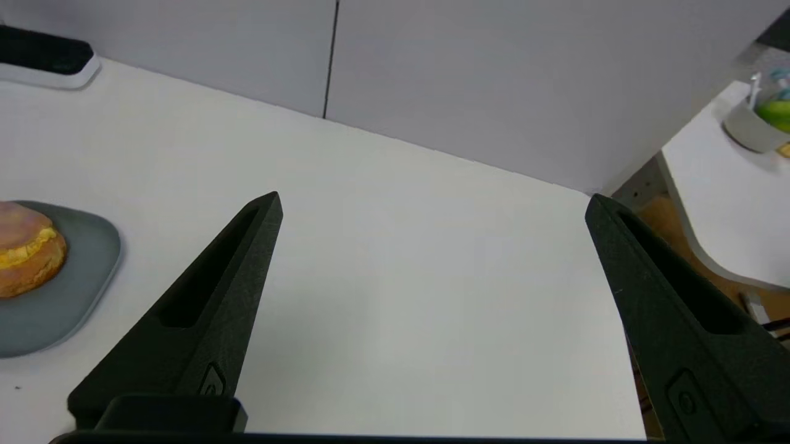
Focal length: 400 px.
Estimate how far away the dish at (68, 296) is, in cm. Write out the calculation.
True size ≈ 12.7 cm
Edges: (48, 347), (74, 209)
Size in the image = √((74 - 48)² + (347 - 209)²) = 140 px
Depth = focal length · true size / size in the image = 400 · 12.7 / 140 = 36.3 cm
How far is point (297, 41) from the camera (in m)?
0.460
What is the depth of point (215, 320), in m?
0.075
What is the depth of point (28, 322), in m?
0.324
